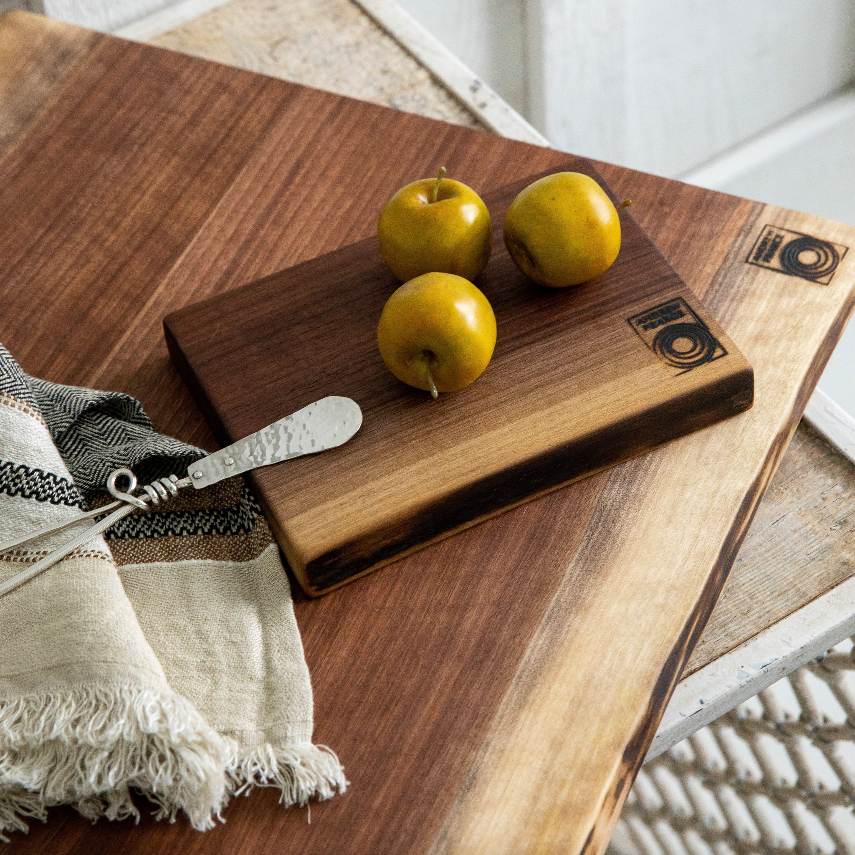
the live edge wood board located at <472, 435> → the yellow-green apple located at <562, 230> length	0.094 metres
the yellow-green apple located at <562, 230>_width	0.047 metres
object width the live edge wood board located at <472, 435>	0.135 metres
the live edge wood board located at <472, 435> depth	0.548 metres
the live edge wood board located at <472, 435> max extent	0.222 metres
